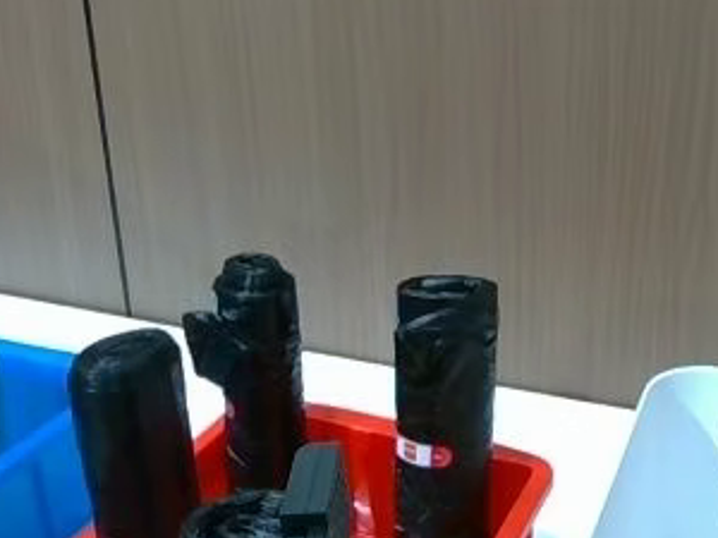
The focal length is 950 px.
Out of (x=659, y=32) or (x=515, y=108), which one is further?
(x=515, y=108)

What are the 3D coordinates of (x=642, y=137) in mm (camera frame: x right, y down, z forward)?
(170, -79, 547)

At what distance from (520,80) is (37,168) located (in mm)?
404

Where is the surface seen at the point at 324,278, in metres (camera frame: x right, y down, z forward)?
(-0.023, 0.006, 0.696)

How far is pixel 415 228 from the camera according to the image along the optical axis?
2.119 ft

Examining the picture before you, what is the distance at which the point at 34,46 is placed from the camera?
0.73 metres

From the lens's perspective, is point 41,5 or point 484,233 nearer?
point 484,233

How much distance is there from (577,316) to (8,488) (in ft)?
1.11

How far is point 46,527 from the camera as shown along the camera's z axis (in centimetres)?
53.6

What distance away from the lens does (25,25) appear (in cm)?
72.8

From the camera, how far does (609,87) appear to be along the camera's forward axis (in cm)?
54.5

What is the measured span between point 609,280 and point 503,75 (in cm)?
14.9

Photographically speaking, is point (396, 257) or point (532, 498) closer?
point (532, 498)

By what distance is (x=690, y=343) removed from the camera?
23.09 inches

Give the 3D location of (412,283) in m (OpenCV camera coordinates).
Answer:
(0.025, 0.006, 0.438)

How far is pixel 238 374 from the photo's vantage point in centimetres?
46.9

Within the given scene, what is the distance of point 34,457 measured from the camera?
0.51 meters

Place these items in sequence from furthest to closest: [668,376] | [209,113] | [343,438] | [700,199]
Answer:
[209,113] → [700,199] → [343,438] → [668,376]

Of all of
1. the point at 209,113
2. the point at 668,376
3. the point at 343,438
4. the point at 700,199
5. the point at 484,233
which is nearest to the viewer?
the point at 668,376

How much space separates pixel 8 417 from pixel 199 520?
1.322 ft

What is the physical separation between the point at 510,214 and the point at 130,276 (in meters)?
0.32

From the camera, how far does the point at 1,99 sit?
0.77 metres

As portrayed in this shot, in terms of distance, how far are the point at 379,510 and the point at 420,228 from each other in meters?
0.20
